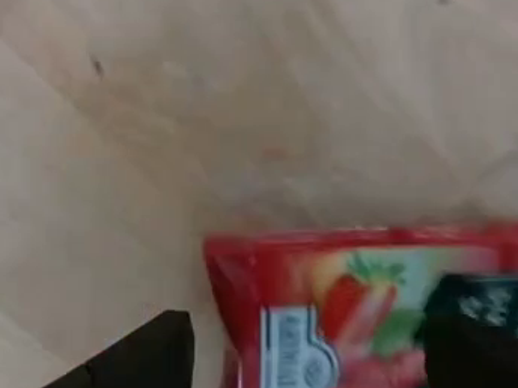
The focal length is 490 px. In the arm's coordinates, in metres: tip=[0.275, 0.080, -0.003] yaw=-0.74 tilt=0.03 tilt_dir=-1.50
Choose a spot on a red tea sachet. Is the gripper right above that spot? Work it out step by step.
Red tea sachet: at (377, 337)
Where the gripper would land: (308, 320)
Error right in the image ≈ 0.015 m
Error up in the image ≈ -0.005 m
Image right, in the arm's axes = (cos(yaw), sin(yaw)) = (cos(-0.74), sin(-0.74)) = (0.738, -0.674)
Image up, in the arm's axes = (-sin(yaw), cos(yaw)) = (0.674, 0.738)
Move = error right · image right + error up · image up = 0.015 · (0.738, -0.674) + (-0.005) · (0.674, 0.738) = (0.008, -0.014) m
Target = tip + move = (0.275, 0.080) + (0.008, -0.014) = (0.283, 0.066) m
Length of the move = √(0.008² + (-0.014)²) = 0.016 m
Lined up (within 0.02 m)? 0.016 < 0.02, so yes
